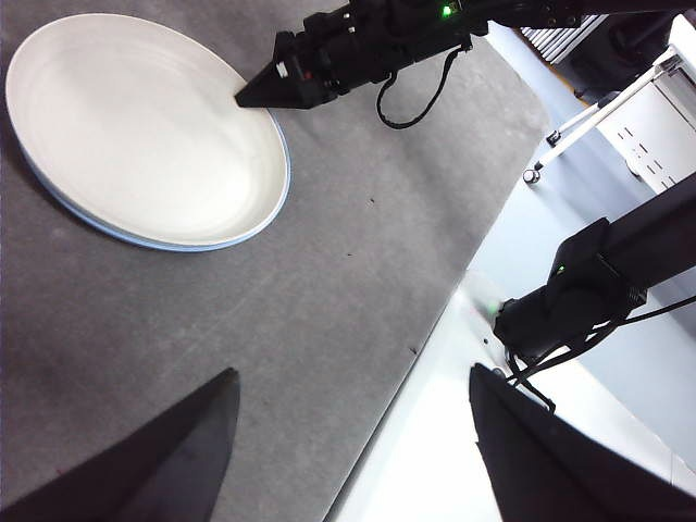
- Which one is closer up, pixel x=208, y=348 or pixel x=143, y=458? Answer in a sentence.
- When pixel x=208, y=348 and pixel x=143, y=458 are compared by distance to the camera, the closer is pixel x=143, y=458.
- How much more depth does pixel x=454, y=456 have than pixel x=35, y=200? Answer in a sentence.
- Pixel x=454, y=456 is more remote from the camera than pixel x=35, y=200 by 9.0cm.
- Give me the range from the camera to pixel x=268, y=307. Answer in a sentence.
- Pixel x=268, y=307 lies at roughly 38.5cm from the camera.
- Determine the distance from pixel x=35, y=200 to pixel x=85, y=371. Answer in a sentence.
- The 3D distance between pixel x=35, y=200 and pixel x=85, y=371 comes to 12.0cm.
- distance from pixel x=143, y=458 to pixel x=327, y=25? Answer in a sentence.
- The segment joining pixel x=143, y=458 and pixel x=327, y=25 has a length of 38.0cm.
